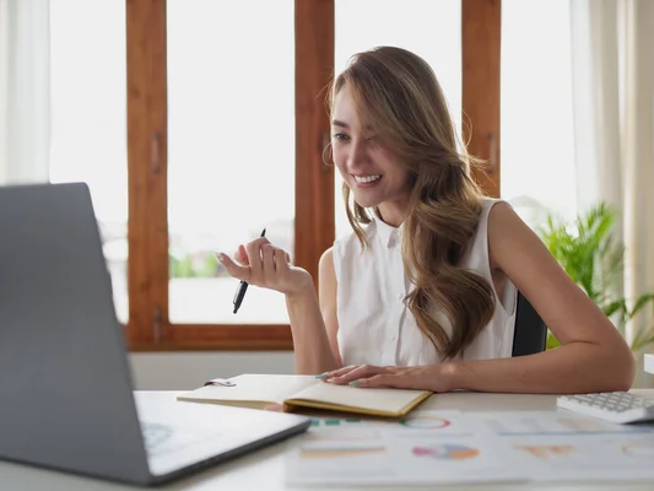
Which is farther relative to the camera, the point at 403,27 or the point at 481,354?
the point at 403,27

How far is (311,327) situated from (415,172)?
41cm

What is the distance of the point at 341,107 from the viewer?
1.78m

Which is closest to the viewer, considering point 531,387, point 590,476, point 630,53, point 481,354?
point 590,476

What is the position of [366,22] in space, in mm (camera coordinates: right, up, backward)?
(194, 1102, -3977)

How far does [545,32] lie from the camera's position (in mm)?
3989

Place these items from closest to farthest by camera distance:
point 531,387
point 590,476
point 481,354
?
point 590,476, point 531,387, point 481,354

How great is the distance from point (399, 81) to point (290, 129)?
2.33m

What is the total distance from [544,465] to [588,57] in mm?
3430

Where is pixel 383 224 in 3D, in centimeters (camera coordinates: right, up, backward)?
(13, 5, -186)

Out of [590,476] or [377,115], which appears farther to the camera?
[377,115]

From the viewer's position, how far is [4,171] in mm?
3805

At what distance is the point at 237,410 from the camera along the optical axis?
1011 millimetres

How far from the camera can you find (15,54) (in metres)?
3.81

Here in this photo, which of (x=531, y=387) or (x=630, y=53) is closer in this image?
(x=531, y=387)

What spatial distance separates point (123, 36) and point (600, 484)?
12.0 ft

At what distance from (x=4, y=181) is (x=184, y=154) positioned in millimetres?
855

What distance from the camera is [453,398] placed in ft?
3.90

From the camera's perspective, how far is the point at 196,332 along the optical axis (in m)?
3.95

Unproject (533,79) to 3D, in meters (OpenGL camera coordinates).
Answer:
(1.02, 0.83, -3.99)

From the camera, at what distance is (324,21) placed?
392 cm

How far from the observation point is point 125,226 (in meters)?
3.94

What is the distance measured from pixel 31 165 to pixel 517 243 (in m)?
2.88
